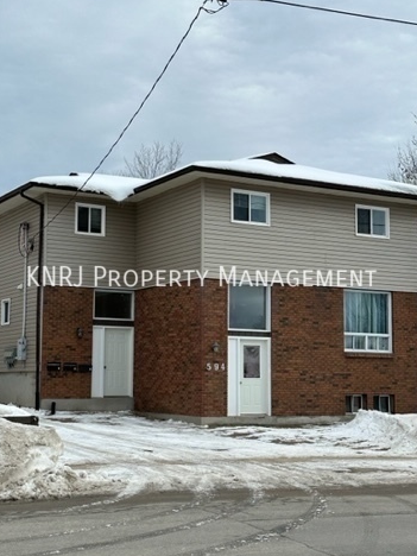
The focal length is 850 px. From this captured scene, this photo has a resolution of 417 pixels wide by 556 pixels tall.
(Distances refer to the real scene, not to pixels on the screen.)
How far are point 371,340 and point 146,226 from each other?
7.21 m

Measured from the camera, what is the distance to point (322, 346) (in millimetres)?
22990

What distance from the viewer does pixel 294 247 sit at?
75.4 ft

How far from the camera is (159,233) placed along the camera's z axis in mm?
23733

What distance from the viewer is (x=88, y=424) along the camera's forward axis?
2032cm

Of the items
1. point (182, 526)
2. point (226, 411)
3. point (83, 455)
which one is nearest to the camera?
point (182, 526)

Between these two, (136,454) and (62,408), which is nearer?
(136,454)

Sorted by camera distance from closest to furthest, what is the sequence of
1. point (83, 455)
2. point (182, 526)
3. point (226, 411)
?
point (182, 526)
point (83, 455)
point (226, 411)

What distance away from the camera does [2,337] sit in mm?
26216

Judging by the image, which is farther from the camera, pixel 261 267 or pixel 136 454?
pixel 261 267

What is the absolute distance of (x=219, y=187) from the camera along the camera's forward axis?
21.9 meters

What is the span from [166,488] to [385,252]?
1456cm

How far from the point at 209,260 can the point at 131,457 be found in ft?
26.7

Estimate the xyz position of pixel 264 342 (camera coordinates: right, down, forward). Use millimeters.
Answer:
(1468, 1703, 22272)

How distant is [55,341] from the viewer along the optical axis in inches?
933

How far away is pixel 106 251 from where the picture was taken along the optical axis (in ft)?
81.0

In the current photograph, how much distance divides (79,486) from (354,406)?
13.5m

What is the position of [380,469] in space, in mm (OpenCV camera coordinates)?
(2886, 3215, 14213)

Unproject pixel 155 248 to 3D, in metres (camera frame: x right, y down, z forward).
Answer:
(-1.52, -0.83, 23.95)

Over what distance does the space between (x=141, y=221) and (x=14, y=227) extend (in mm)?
4201

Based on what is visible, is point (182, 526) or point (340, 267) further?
point (340, 267)

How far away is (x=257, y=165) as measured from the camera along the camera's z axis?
2270cm

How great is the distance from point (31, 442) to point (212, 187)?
11.4 m
